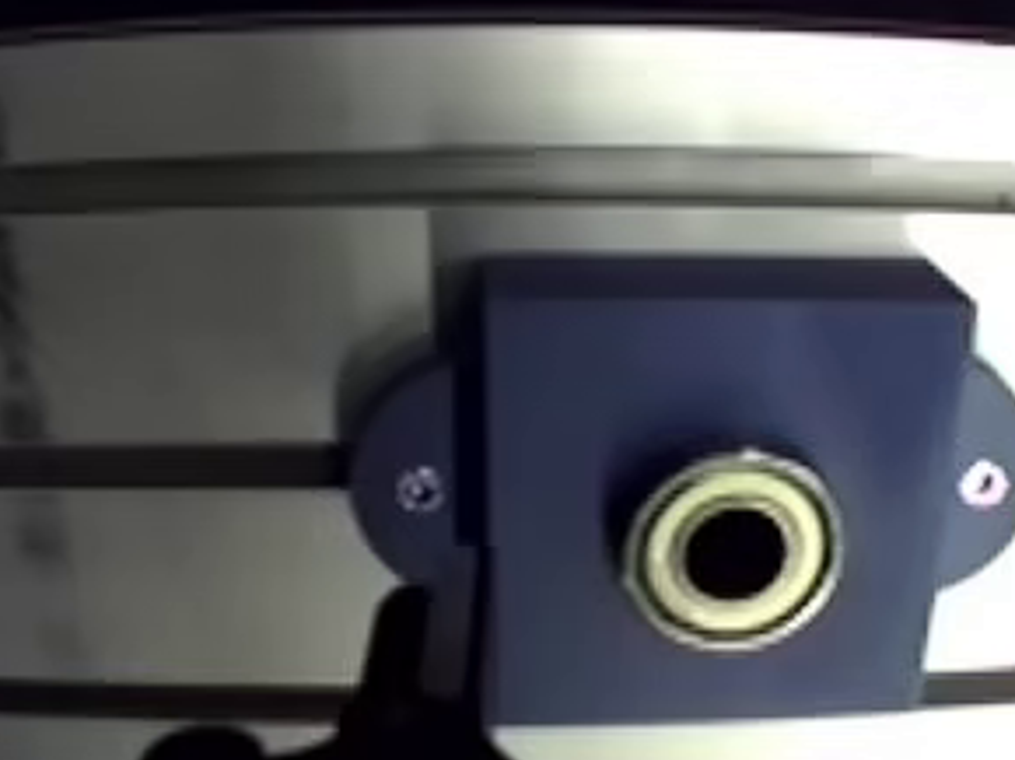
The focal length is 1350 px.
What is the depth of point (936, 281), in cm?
20.5
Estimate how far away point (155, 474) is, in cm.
23.1
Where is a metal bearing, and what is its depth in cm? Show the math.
Location: (733, 541)
Edge pixels: (624, 549), (841, 549)
Span in the image = 841 - 624 = 217 px
Actual span ≈ 3.4 cm
Depth = focal length × actual span / span in the image = 1350 × 3.4 / 217 = 21.2 cm
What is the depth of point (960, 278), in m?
0.219
